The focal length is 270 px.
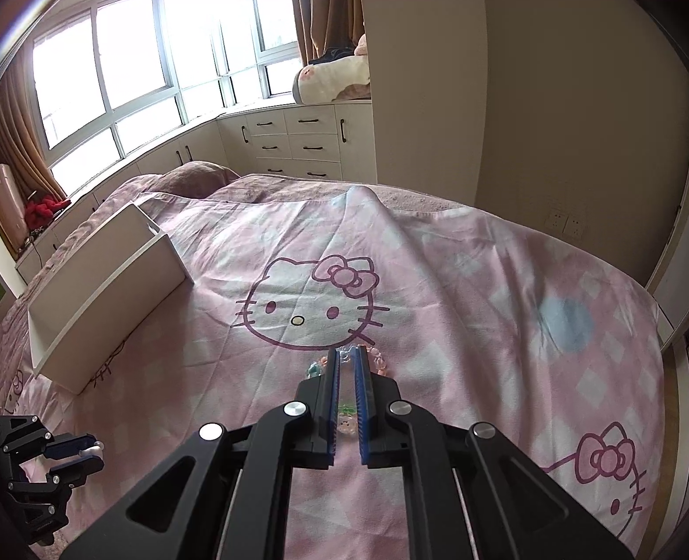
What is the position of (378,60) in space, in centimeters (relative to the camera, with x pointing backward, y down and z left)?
(-64.5, -70.1, -10.7)

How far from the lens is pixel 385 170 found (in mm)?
941

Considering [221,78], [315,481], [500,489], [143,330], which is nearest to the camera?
[500,489]

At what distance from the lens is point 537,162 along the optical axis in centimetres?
64.8

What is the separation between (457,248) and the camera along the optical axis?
31.9cm

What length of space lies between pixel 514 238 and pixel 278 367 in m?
0.313

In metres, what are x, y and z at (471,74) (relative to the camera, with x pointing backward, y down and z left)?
(-0.543, -0.593, -0.361)

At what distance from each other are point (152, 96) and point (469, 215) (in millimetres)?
2638

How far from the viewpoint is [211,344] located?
0.277 m

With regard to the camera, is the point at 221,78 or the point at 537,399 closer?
the point at 537,399

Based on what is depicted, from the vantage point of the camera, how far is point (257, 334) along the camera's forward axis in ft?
0.901

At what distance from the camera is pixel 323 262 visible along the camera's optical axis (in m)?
0.327

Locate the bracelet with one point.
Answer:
[377,361]

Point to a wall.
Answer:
[567,126]

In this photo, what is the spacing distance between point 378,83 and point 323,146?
72.2 cm

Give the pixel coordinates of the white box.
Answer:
[105,293]

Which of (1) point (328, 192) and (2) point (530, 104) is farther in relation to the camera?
(2) point (530, 104)

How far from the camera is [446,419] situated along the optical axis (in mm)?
184

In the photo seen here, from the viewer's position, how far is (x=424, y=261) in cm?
27.6

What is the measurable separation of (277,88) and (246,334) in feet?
8.028
